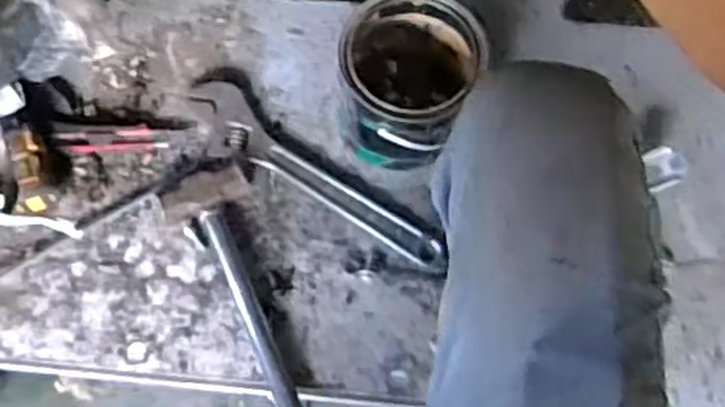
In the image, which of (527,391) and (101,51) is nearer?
(527,391)

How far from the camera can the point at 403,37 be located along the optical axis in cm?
101.6

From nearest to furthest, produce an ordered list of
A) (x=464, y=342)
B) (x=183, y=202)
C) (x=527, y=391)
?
(x=527, y=391) < (x=464, y=342) < (x=183, y=202)

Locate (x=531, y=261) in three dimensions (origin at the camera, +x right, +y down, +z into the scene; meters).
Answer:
(0.106, 0.037, 0.537)

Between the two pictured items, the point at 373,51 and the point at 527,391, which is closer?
the point at 527,391

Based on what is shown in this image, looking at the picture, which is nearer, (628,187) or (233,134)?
(628,187)

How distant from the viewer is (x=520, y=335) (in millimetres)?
535

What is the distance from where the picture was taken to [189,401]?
4.703 feet

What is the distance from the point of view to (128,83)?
1.04 meters

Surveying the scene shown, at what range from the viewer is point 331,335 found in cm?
95.7

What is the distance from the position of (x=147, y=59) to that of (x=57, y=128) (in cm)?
14.9

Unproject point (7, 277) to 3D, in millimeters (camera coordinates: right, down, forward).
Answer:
(-408, 85, 947)

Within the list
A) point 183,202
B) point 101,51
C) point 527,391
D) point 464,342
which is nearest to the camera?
point 527,391

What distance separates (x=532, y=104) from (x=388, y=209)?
0.47 metres

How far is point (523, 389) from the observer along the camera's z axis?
0.53 meters

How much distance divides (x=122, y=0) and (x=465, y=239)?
26.26 inches

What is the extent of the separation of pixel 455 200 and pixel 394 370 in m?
0.38

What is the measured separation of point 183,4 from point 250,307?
15.96 inches

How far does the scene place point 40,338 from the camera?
92.3 cm

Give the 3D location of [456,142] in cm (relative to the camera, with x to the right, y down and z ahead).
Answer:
(6.8, -4.5, 61.5)

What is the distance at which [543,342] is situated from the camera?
524mm

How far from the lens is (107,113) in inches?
40.20

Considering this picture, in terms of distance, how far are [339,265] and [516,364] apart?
45.7 centimetres
